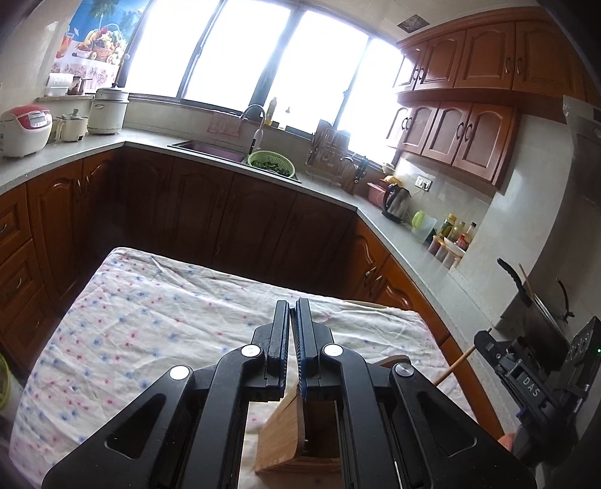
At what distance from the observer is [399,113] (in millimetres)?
1465

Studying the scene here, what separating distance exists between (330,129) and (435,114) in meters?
0.751

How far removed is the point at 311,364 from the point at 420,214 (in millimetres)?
1317

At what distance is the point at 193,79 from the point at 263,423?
216.0 cm

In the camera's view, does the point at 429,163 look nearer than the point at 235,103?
Yes

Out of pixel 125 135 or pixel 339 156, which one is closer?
pixel 125 135

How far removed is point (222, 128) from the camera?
4.905 feet

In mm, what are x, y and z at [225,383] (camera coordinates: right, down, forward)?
(-20, 42, 61)

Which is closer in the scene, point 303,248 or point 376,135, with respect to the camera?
point 303,248

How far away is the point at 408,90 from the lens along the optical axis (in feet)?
3.903

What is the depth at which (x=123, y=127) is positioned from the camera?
1.348m

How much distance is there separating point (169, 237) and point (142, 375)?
4.050ft

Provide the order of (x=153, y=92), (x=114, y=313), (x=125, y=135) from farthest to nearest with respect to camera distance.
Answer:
(x=153, y=92), (x=125, y=135), (x=114, y=313)

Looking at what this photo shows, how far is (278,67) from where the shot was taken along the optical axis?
1467 millimetres

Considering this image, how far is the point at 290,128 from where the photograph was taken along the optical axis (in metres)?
1.671

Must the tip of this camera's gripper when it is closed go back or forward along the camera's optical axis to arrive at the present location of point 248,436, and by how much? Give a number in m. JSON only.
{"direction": "forward", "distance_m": 0.075}

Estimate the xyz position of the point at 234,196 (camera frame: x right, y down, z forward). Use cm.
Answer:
(-29.7, -27.0, 121.2)

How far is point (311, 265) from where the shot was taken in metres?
1.454

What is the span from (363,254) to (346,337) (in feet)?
2.489

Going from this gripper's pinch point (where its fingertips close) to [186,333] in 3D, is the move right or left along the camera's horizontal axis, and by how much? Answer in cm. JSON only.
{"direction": "left", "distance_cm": 15.3}

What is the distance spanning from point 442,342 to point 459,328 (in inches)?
2.81

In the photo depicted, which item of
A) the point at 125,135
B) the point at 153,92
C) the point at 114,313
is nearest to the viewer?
the point at 114,313

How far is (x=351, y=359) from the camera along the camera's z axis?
74 millimetres

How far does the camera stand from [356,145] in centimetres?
182.2

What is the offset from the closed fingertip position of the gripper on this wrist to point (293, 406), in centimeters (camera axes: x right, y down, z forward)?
(0.3, 9.2, 2.2)

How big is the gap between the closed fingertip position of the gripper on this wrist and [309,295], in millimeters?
369

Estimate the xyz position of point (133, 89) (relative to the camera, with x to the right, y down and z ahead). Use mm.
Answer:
(-1397, -1409, 1354)
